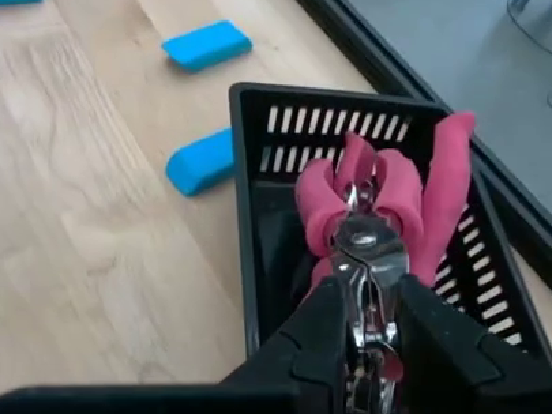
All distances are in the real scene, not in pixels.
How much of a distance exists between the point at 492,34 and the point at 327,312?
7.959 ft

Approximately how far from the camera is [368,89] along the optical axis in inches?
11.70

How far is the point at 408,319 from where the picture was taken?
8.4 cm

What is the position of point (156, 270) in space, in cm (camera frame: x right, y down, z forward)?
(-5.2, 2.8, 20.1)

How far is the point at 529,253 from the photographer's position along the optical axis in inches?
9.41

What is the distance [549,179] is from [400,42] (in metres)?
0.839

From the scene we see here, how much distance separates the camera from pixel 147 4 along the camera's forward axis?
300 millimetres

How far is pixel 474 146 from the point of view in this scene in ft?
0.861

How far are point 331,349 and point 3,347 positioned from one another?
15.6cm

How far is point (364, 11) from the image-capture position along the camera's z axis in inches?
77.15

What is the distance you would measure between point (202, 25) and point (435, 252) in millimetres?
220

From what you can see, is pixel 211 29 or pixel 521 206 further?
pixel 211 29

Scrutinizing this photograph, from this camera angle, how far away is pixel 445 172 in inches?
6.92

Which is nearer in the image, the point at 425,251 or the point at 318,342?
the point at 318,342

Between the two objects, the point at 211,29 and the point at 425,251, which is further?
the point at 211,29

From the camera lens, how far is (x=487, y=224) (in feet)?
0.614

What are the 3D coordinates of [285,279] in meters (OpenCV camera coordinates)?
(0.005, 0.034, 0.205)

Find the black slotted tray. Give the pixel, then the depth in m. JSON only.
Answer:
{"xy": [281, 121], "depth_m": 0.208}
